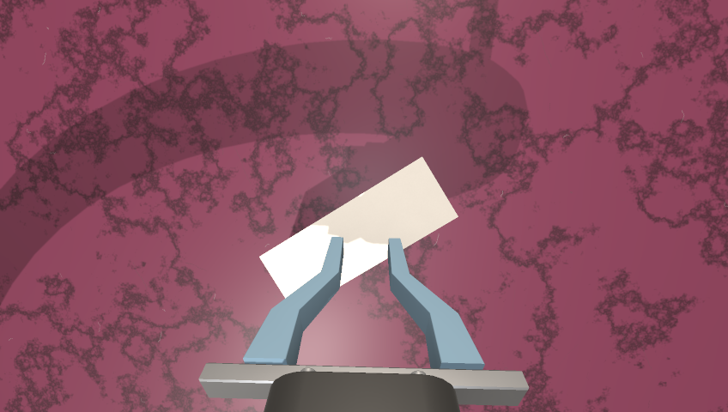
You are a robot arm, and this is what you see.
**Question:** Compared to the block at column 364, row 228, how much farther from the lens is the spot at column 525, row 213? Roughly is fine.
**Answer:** The spot at column 525, row 213 is more remote from the camera than the block at column 364, row 228 by 5 cm.

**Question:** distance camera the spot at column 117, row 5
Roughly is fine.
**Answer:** In this image, the depth of the spot at column 117, row 5 is roughly 22 cm.

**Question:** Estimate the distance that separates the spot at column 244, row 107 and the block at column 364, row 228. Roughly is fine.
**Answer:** The distance of the spot at column 244, row 107 from the block at column 364, row 228 is about 14 cm.

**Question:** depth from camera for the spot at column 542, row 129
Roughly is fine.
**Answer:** In camera coordinates, the spot at column 542, row 129 has a depth of 21 cm.

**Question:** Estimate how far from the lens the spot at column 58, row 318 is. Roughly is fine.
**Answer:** The spot at column 58, row 318 is at a depth of 24 cm.

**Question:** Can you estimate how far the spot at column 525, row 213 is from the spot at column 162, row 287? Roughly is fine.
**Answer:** The distance from the spot at column 162, row 287 to the spot at column 525, row 213 is 29 cm.

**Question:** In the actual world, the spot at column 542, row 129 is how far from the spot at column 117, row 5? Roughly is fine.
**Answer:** The Euclidean distance from the spot at column 542, row 129 to the spot at column 117, row 5 measures 33 cm.

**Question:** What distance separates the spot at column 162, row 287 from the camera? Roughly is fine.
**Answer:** From the lens, the spot at column 162, row 287 is about 23 cm away.

